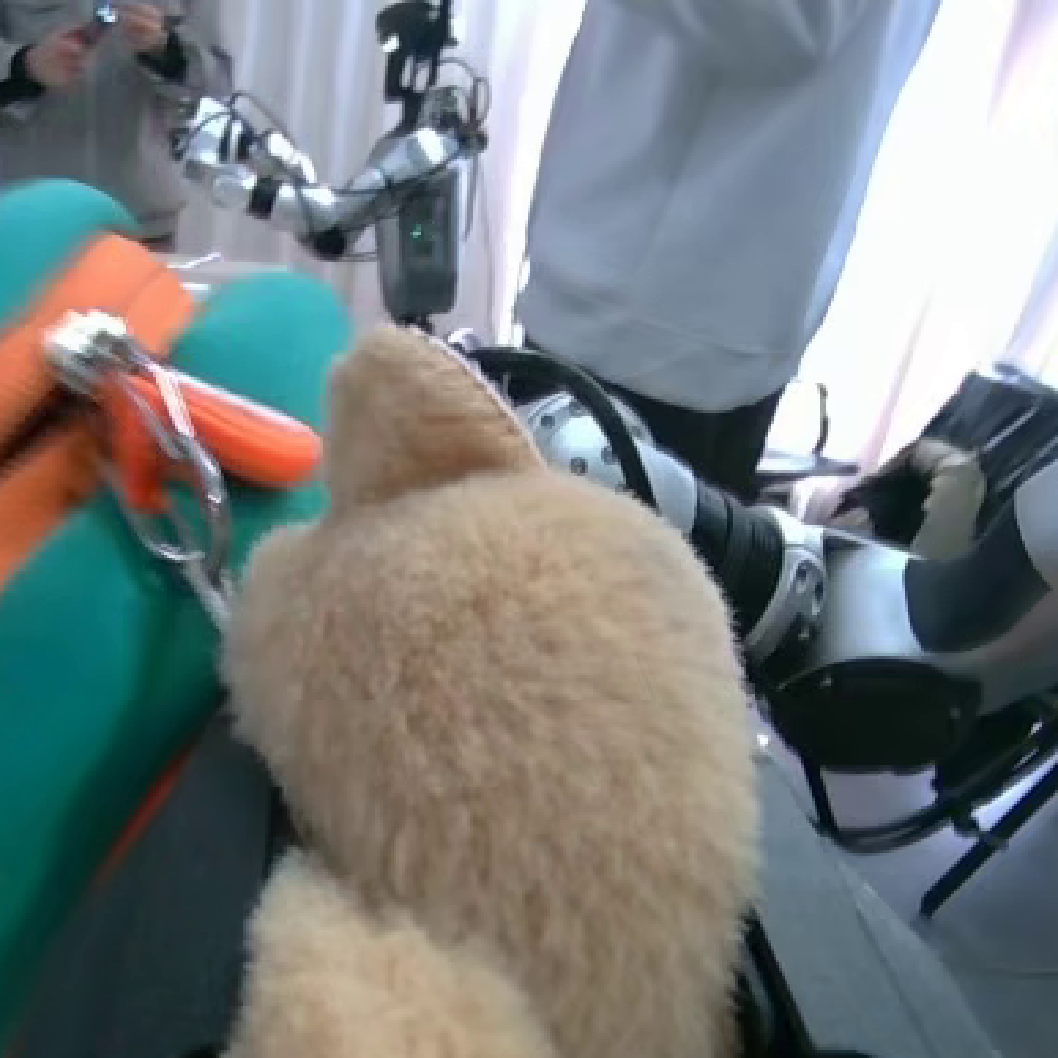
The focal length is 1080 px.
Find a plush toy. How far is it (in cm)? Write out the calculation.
Location: (482, 818)
Endpoints: (293, 818), (757, 828)
Span in pixels = sqrt((757 - 293)^2 + (828 - 818)^2) = 464 px
Real span: about 2.8 cm
Depth = focal length * real span / span in pixels = 1080 * 2.8 / 464 = 6.5 cm
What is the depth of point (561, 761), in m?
0.06
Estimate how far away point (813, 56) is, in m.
1.02
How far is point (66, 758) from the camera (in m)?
0.08
